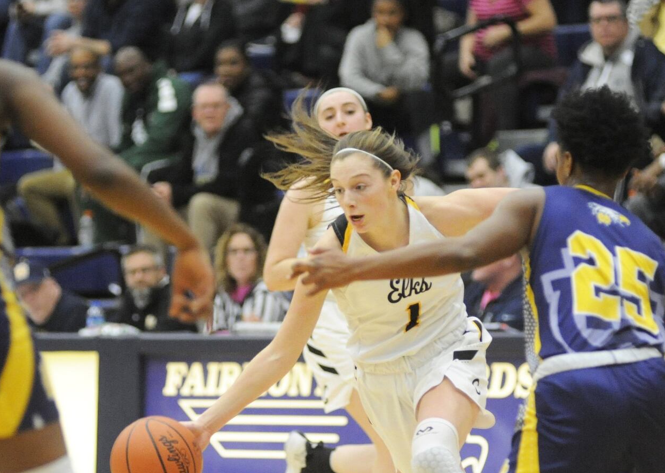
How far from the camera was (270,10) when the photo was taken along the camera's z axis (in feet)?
69.0

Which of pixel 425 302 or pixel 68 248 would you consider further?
pixel 68 248

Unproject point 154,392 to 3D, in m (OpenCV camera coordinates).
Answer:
(-1.03, 0.90, 13.03)

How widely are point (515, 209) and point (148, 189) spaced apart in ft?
4.35

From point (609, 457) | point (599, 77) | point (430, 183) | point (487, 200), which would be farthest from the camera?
point (599, 77)

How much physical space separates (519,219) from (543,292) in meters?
0.22

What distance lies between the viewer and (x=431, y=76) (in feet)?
56.9

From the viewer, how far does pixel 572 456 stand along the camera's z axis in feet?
19.3

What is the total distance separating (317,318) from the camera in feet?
26.8

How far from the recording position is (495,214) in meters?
6.15

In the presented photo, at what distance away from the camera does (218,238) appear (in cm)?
1709

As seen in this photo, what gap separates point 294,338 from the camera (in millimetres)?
8025

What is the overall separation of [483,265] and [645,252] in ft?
1.91

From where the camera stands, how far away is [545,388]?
6.06 m

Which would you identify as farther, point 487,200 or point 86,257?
point 86,257

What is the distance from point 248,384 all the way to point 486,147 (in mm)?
9456

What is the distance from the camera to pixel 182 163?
18.2 meters

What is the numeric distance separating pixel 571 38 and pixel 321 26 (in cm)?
208

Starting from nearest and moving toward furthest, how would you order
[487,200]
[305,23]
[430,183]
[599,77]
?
[487,200], [430,183], [599,77], [305,23]

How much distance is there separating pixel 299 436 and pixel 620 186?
4.10 meters

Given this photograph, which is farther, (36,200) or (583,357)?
(36,200)

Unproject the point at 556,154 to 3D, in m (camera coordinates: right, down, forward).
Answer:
(0.68, -0.25, 6.86)

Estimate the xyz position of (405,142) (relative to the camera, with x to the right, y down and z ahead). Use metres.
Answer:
(0.58, -0.74, 17.74)
